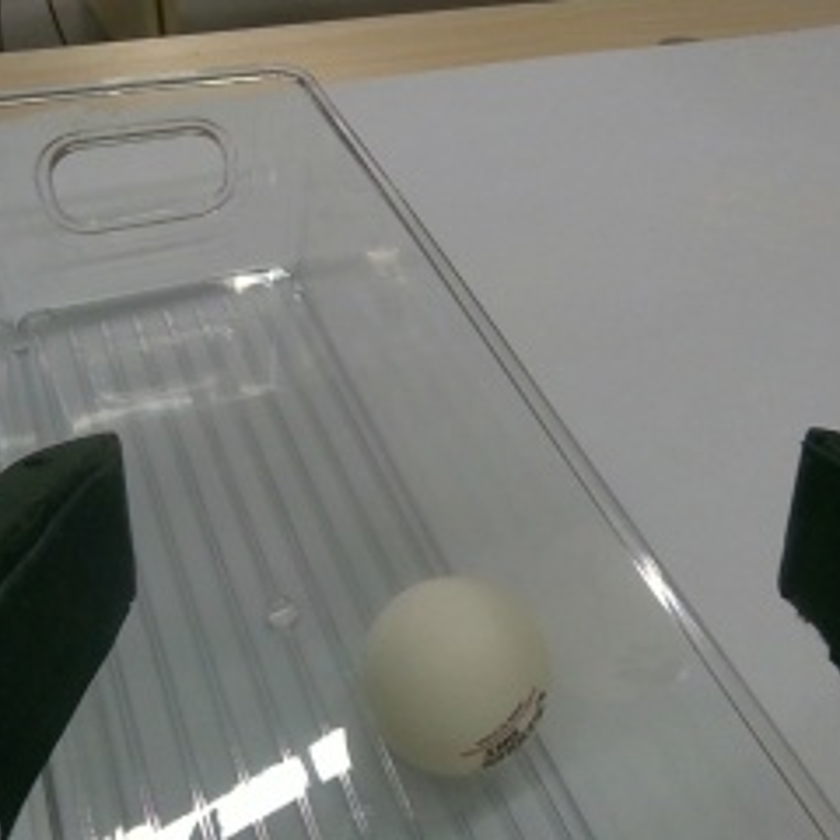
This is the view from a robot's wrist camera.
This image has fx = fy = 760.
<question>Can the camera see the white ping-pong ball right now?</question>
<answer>yes</answer>
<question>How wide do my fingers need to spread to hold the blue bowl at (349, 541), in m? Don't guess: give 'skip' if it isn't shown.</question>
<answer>skip</answer>
